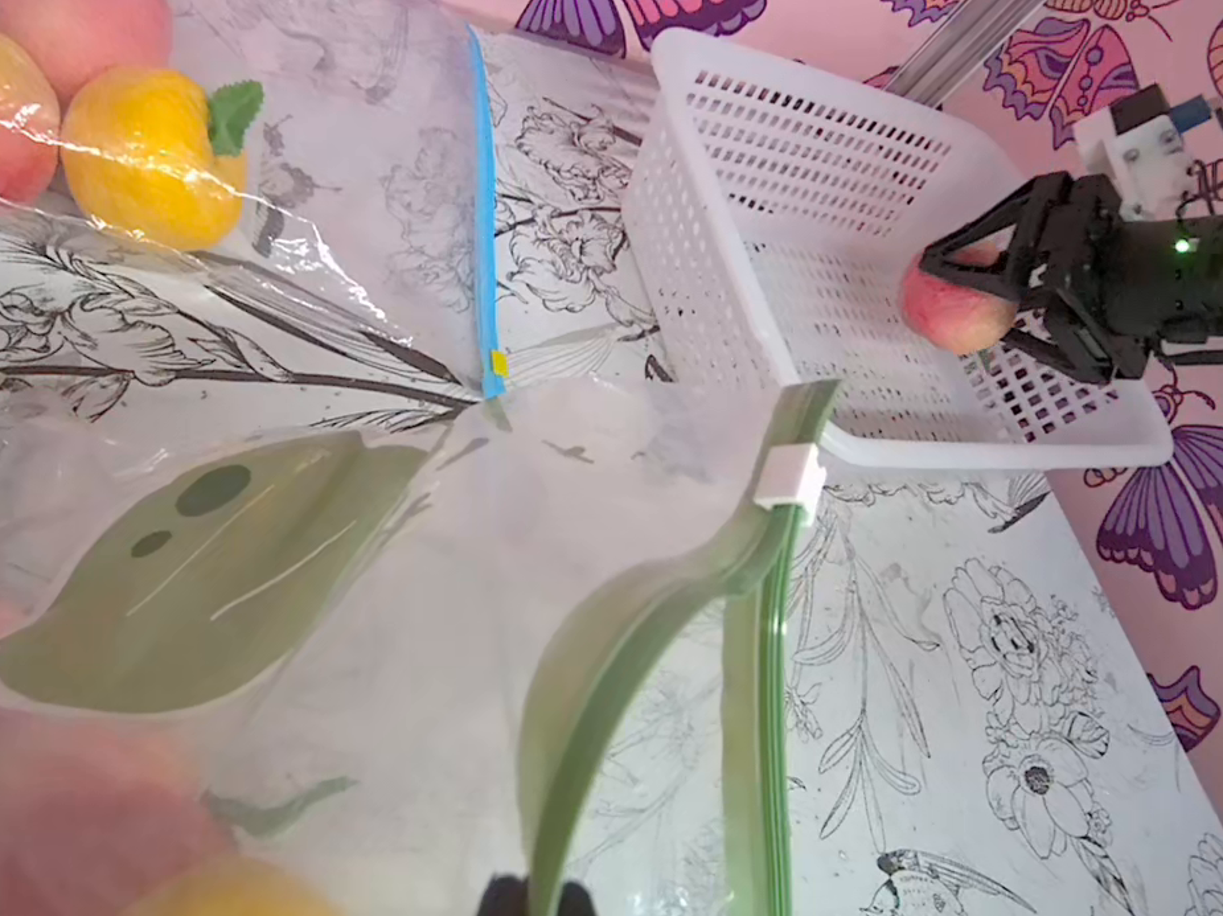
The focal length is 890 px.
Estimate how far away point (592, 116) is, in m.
0.619
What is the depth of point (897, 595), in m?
0.538
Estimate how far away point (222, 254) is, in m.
0.418
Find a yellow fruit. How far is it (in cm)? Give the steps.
Location: (138, 122)
Opposite edges: (72, 190), (209, 140)
Size in pixels = sqrt((209 - 72)^2 + (190 - 140)^2) = 146 px
Actual size ≈ 5.5 cm
Distance from the camera = focal length * actual size / size in pixels = 890 * 5.5 / 146 = 33.5 cm
